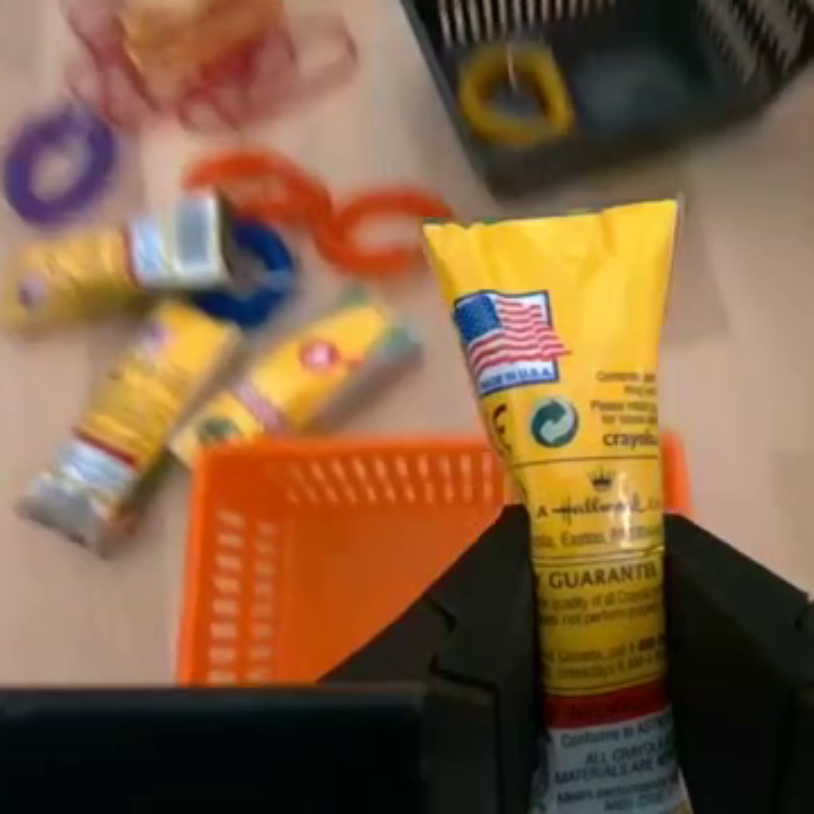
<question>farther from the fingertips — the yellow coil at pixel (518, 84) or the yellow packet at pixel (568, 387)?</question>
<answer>The yellow coil.</answer>
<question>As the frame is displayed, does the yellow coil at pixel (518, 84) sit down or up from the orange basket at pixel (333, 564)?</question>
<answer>Up.</answer>
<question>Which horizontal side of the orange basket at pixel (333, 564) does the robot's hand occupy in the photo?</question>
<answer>Right.</answer>
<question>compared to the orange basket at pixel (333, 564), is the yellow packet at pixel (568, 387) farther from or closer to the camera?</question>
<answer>Closer.</answer>
